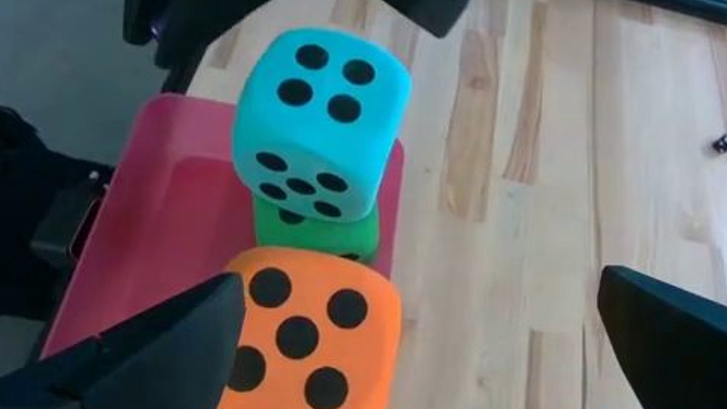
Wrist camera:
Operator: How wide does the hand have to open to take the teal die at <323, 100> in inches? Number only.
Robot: 3.1
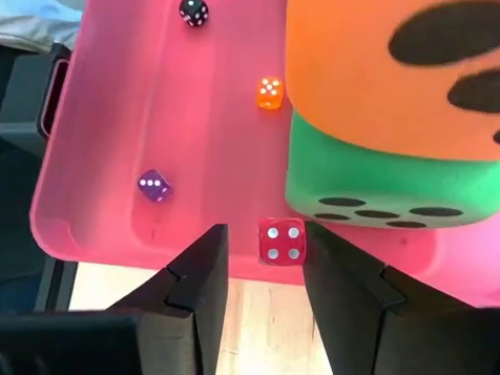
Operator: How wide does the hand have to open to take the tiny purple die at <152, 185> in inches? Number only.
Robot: 0.7
